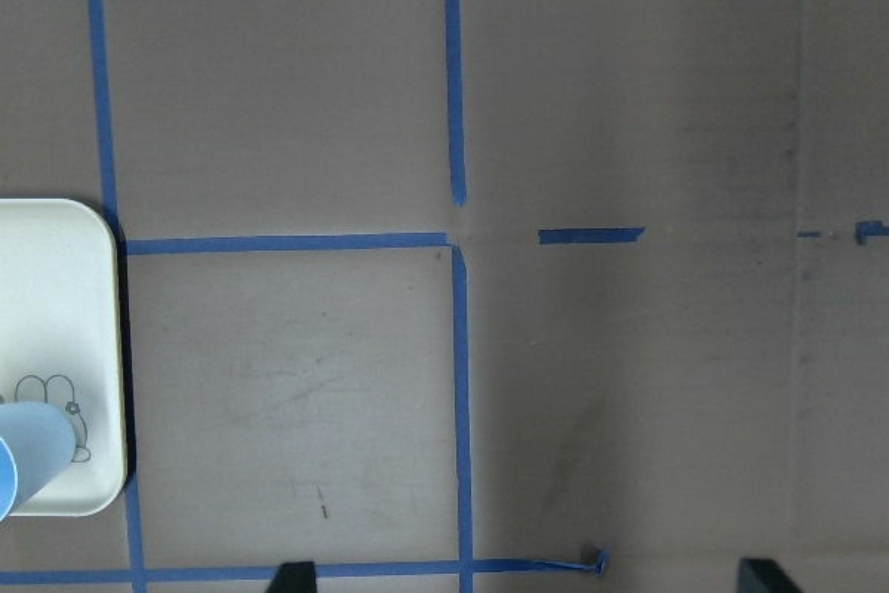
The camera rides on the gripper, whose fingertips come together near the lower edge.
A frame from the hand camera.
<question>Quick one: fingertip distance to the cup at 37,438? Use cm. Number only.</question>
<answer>40.8</answer>
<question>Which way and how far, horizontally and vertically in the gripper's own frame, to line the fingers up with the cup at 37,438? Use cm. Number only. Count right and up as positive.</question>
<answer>-29.6, -4.7</answer>
